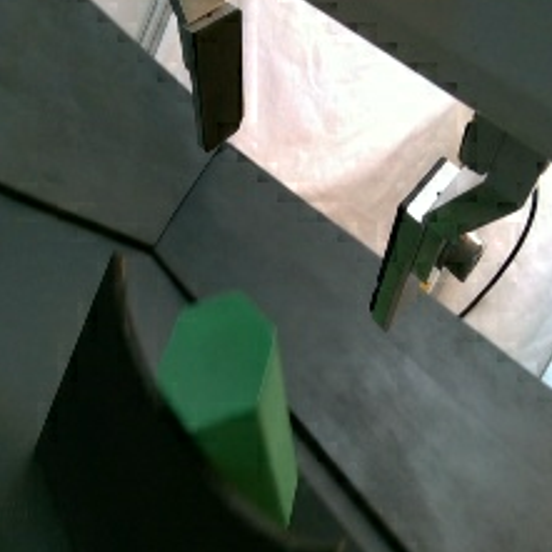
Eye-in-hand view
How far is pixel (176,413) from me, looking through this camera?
12.3 centimeters

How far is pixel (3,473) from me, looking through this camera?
14.9 centimeters

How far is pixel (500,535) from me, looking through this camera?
29.5 centimeters

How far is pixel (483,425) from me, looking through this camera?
34.8 centimeters

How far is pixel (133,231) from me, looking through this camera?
46.6 centimeters

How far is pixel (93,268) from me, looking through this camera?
35.2 centimeters

